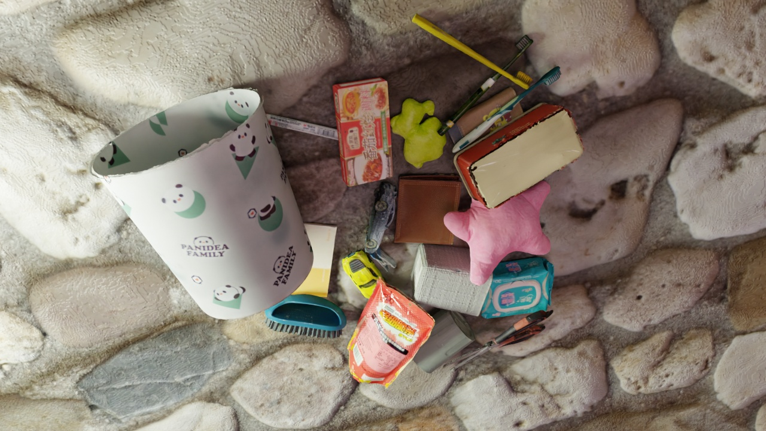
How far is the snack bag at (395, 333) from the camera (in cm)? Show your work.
Edge pixels: (403, 294), (359, 382)
Actual span across the line of sight ≈ 17.1 cm
Span in pixels = √((403 - 359)² + (382 - 294)²) = 98 px
Focal length ≈ 550 px
Depth = focal length · actual span / span in pixels = 550 · 17.1 / 98 = 96.0 cm
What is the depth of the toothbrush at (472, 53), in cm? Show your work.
Edge pixels: (413, 16), (529, 84)
Actual span across the line of sight ≈ 18.7 cm
Span in pixels = √((529 - 413)² + (84 - 16)²) = 134 px
Depth = focal length · actual span / span in pixels = 550 · 18.7 / 134 = 76.8 cm
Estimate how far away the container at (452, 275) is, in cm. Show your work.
Edge pixels: (412, 279), (491, 279)
Actual span across the line of sight ≈ 13.2 cm
Span in pixels = 491 - 412 = 79 px
Depth = focal length · actual span / span in pixels = 550 · 13.2 / 79 = 91.9 cm
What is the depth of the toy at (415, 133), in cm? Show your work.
Edge pixels: (405, 99), (434, 160)
Actual span across the line of sight ≈ 10.2 cm
Span in pixels = √((434 - 405)² + (160 - 99)²) = 68 px
Depth = focal length · actual span / span in pixels = 550 · 10.2 / 68 = 82.5 cm
